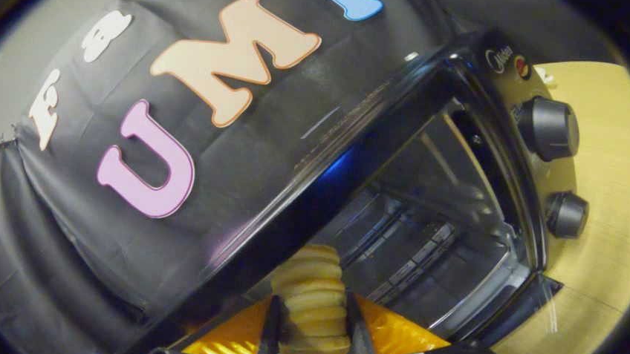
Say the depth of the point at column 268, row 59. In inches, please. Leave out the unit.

20.2

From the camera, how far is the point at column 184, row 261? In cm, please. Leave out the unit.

59.9

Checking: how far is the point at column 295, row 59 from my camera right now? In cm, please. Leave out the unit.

52.4

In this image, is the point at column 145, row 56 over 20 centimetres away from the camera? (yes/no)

yes

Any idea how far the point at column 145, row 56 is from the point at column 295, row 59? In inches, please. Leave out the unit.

16.4

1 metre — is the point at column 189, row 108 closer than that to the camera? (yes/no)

yes

